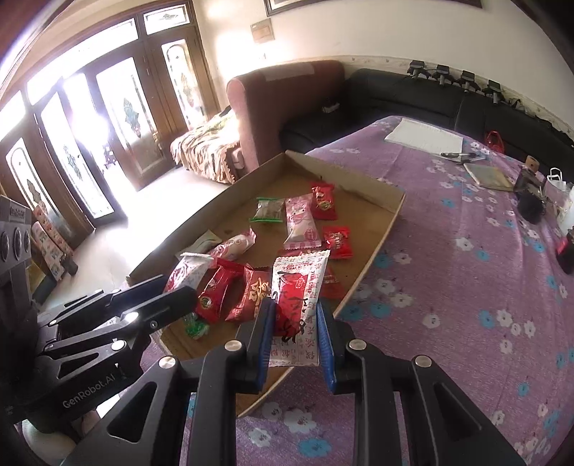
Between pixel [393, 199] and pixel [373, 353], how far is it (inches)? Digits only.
9.4
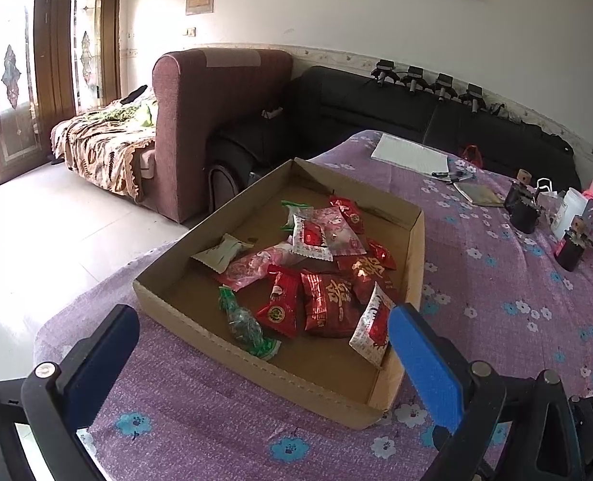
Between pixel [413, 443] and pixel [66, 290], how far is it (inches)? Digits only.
57.0
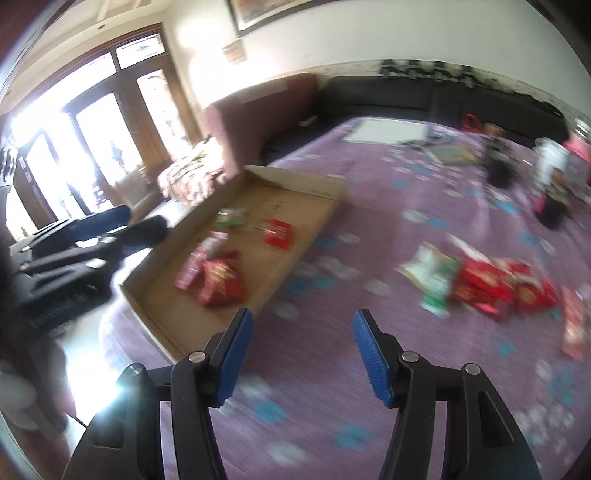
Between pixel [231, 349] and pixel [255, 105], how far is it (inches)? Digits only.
58.5
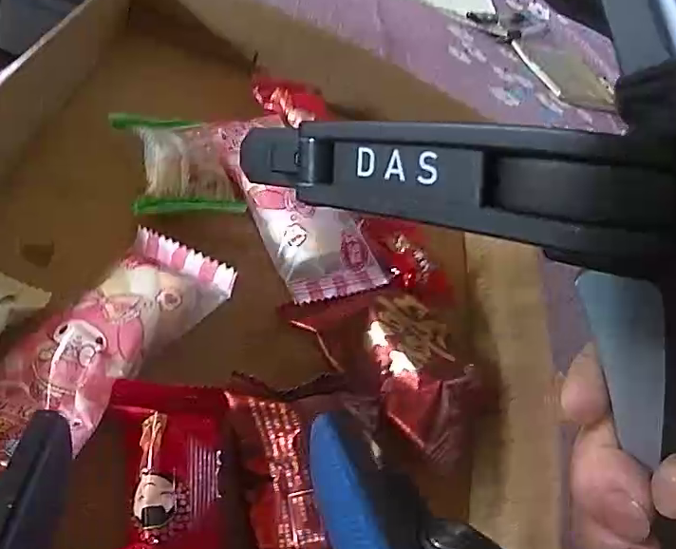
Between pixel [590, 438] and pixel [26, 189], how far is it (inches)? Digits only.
7.5
